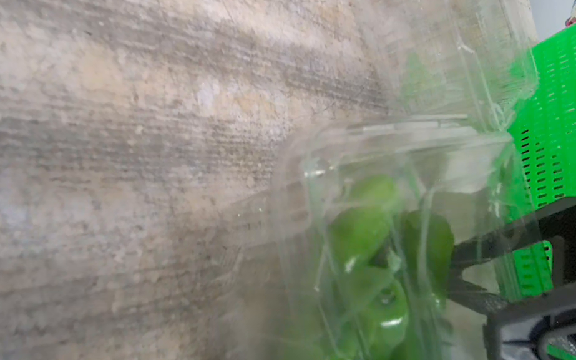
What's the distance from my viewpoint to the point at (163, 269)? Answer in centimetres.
12.9
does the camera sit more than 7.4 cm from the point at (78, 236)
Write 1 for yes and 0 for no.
1
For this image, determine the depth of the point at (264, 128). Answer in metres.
0.172
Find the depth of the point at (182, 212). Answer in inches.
5.4
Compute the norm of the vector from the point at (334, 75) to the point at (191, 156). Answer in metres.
0.102
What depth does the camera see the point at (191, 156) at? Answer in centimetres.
14.3
